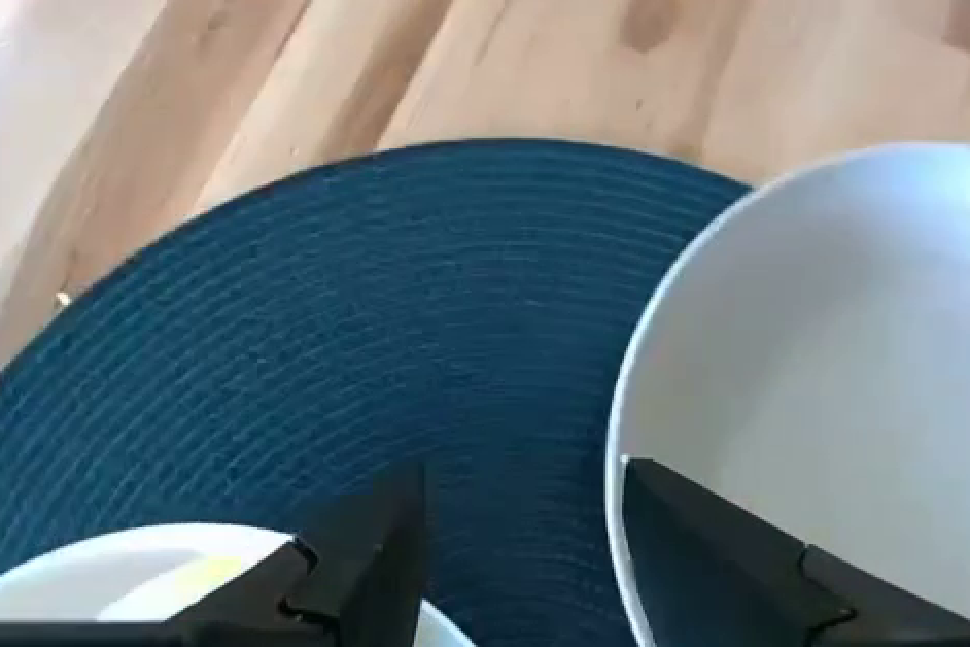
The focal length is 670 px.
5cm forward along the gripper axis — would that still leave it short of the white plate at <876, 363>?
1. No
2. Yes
2. Yes
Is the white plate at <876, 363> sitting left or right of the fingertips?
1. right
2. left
1. right
